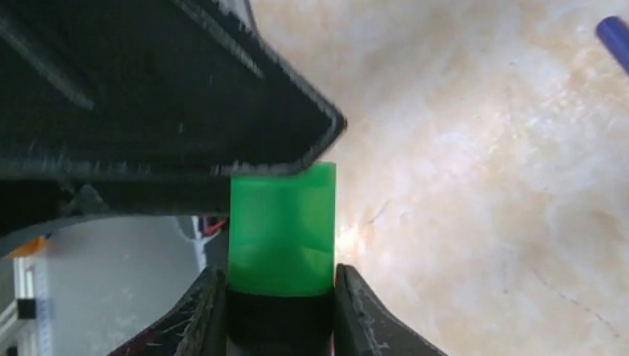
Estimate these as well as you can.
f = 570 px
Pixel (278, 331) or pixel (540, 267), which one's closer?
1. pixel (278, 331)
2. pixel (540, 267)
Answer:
1. pixel (278, 331)
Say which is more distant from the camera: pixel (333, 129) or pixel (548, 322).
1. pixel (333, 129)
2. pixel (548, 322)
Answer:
2. pixel (548, 322)
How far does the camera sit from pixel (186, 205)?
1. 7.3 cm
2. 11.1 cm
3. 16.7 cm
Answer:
3. 16.7 cm
